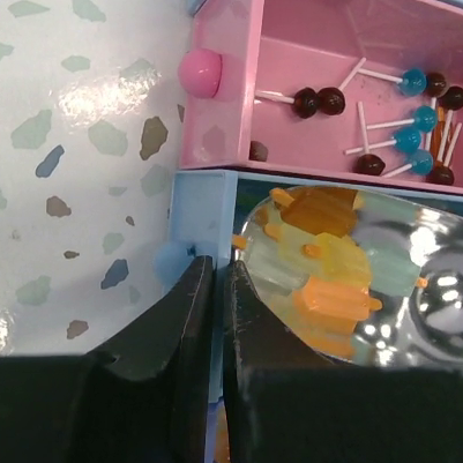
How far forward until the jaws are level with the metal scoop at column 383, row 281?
0.6 centimetres
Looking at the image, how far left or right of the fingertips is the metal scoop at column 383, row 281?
right by 6.0 centimetres
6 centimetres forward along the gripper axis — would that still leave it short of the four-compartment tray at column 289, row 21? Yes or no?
yes
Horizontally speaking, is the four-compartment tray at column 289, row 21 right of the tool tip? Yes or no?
yes
